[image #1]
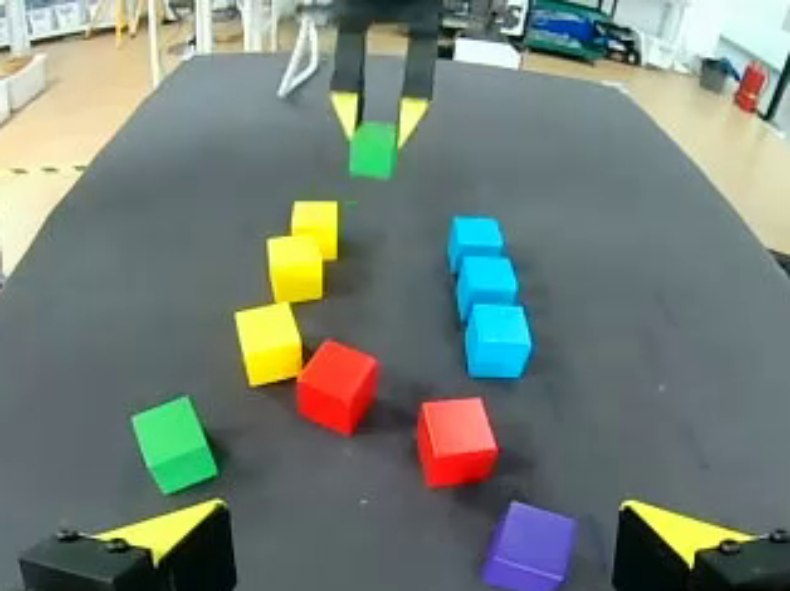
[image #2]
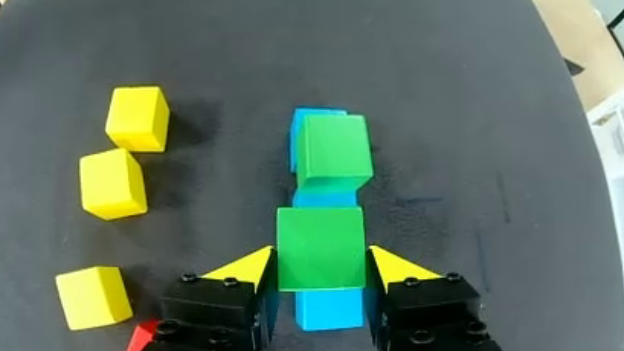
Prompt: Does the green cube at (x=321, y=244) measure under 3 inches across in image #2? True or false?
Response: True.

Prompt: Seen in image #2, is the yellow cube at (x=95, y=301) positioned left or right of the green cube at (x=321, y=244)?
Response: left

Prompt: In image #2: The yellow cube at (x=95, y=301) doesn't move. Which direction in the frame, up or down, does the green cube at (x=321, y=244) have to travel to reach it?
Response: down

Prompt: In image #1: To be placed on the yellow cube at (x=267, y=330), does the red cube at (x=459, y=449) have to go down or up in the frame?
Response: up

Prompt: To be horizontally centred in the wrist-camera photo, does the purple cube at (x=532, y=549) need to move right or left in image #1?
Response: left

